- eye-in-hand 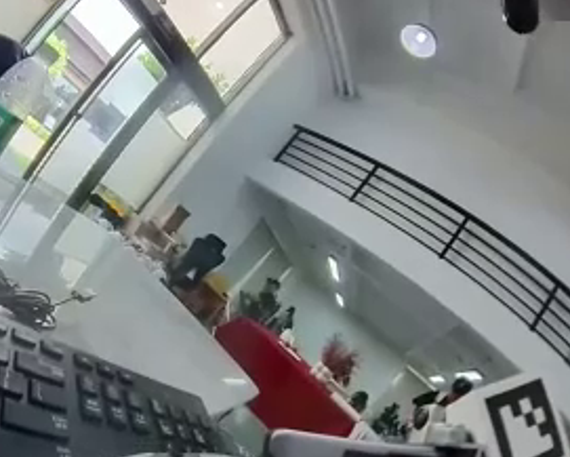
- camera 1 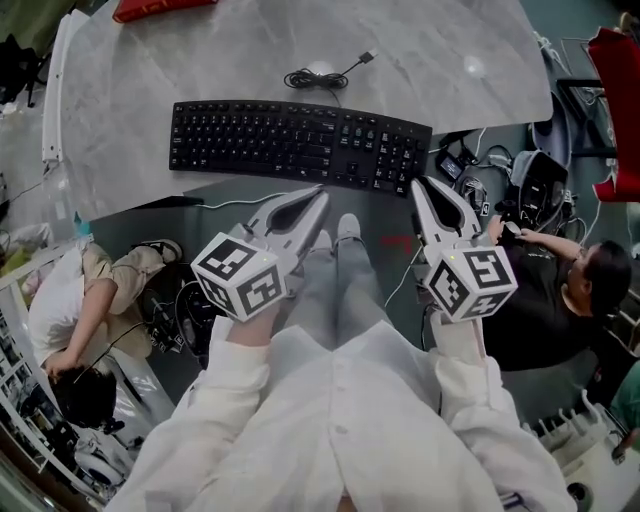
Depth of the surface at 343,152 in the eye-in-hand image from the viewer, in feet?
The camera is 16.4 feet from the surface at 343,152 in the eye-in-hand image.

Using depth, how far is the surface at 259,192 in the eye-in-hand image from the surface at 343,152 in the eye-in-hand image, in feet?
roughly 4.7 feet

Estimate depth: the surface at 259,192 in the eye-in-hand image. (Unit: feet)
The camera is 17.3 feet from the surface at 259,192 in the eye-in-hand image.

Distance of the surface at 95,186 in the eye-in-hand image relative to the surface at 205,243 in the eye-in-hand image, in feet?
Straight line: 5.0 feet.

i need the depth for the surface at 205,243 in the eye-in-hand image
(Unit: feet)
12.4 feet.

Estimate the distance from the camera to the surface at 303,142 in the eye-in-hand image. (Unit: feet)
The surface at 303,142 in the eye-in-hand image sits about 17.1 feet away.

